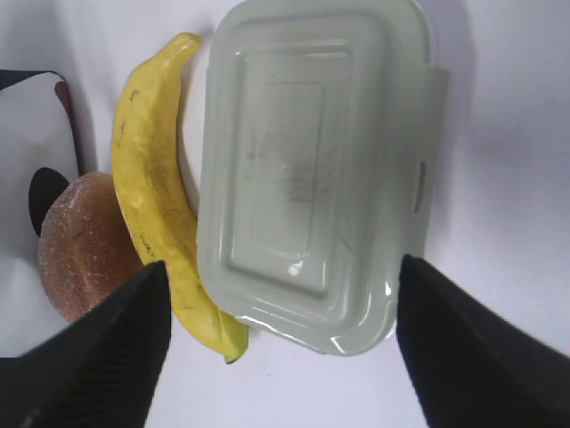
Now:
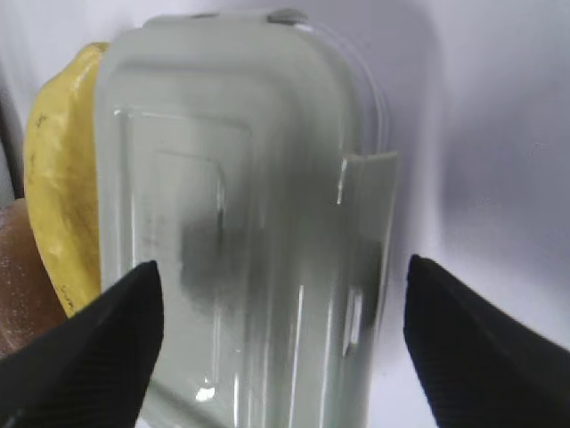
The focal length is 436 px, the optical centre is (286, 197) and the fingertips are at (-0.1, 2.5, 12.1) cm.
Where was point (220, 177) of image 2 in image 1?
[321, 94]
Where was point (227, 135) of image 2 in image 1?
[332, 60]
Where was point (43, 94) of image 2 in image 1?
[136, 73]
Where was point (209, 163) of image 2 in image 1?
[315, 85]
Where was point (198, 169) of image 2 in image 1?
[303, 92]
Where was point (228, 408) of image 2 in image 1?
[317, 272]
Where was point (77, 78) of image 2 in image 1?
[167, 61]
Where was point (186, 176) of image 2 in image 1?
[294, 97]
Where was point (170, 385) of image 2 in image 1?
[262, 269]
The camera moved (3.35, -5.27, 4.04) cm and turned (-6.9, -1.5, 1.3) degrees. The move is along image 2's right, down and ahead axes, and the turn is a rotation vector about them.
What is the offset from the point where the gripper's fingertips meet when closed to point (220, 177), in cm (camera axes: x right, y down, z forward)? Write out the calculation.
Same point in image 1: (321, 94)
Lens distortion: small
Corrected for the turn = (321, 94) rotated by (6.9, 1.5, -1.3) degrees = (331, 35)
Shift in y = 35 - 177 = -142 px
Pixels from centre = 35 - 197 = -162 px
Depth = (focal length · move down - pixels from centre · move ahead) / shift = (436 · (-5.27) - (-162) · 4.04) / (-142) = (-2297.72 - (-654.48)) / (-142) = -1643.24 / (-142) = 11.6 cm
Right of the camera = (x - centre x) · depth / focal length = (220 - 286) · 11.6 / 436 = -1.8 cm
Down from the camera = (y - centre y) · depth / focal length = (177 - 197) · 11.6 / 436 = -0.5 cm
From the fingertips = (right, down, depth) - fingertips = (-1.8, -0.5, 11.6) - (-0.1, 2.5, 12.1) = (-1.7, -3.0, -0.5) cm
Is that point where the fingertips would close? no
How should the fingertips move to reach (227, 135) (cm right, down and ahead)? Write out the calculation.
Same point in image 1: (332, 60)
Lens distortion: small
Corrected for the turn = (332, 60) rotated by (6.9, 1.5, -1.3) degrees = (342, -2)
Shift in y = -2 - 135 = -137 px
Pixels from centre = -2 - 197 = -199 px
Depth = (focal length · move down - pixels from centre · move ahead) / shift = (436 · (-5.27) - (-199) · 4.04) / (-137) = (-2297.72 - (-803.96)) / (-137) = -1493.76 / (-137) = 10.9 cm
Right of the camera = (x - centre x) · depth / focal length = (227 - 286) · 10.9 / 436 = -1.5 cm
Down from the camera = (y - centre y) · depth / focal length = (135 - 197) · 10.9 / 436 = -1.6 cm
From the fingertips = (right, down, depth) - fingertips = (-1.5, -1.6, 10.9) - (-0.1, 2.5, 12.1) = (-1.4, -4.1, -1.2) cm
Is that point where the fingertips would close? no
